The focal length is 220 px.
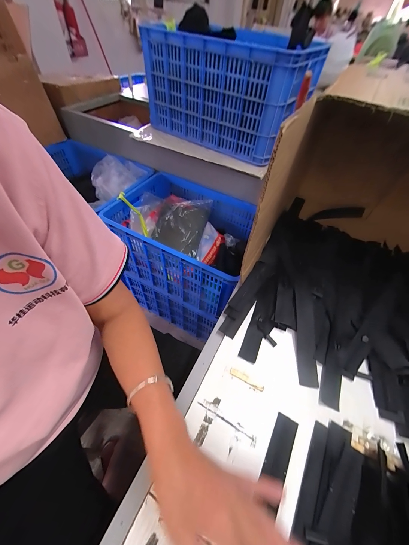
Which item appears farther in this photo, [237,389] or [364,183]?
[364,183]

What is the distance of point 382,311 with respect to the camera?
0.42 metres

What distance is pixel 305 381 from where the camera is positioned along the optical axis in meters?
0.36

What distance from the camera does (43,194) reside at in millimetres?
183

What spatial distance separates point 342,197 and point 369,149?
173mm

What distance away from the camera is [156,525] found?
25.6 cm

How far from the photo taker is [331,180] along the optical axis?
0.59 m

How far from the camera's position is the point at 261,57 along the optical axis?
63.0 cm

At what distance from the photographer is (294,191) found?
2.184ft

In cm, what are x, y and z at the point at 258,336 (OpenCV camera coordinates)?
(10.1, 11.9, 40.6)

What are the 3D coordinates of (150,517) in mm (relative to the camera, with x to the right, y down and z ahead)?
(-64, 291, 260)

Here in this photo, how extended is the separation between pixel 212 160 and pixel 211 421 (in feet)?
2.66

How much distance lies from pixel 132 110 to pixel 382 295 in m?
1.43

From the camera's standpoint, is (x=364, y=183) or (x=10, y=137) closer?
(x=10, y=137)

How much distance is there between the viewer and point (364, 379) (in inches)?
14.55

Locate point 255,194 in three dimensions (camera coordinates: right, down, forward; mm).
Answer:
(202, -305, 857)

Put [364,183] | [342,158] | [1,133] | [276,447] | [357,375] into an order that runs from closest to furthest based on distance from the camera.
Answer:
1. [1,133]
2. [276,447]
3. [357,375]
4. [342,158]
5. [364,183]

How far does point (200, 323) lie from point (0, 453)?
2.622 feet

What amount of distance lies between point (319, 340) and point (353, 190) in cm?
45.3

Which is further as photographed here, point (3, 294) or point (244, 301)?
point (244, 301)

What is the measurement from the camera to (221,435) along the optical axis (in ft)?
1.02

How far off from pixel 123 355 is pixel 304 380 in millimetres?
294

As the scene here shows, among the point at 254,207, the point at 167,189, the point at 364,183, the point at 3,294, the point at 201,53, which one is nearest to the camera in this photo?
the point at 3,294
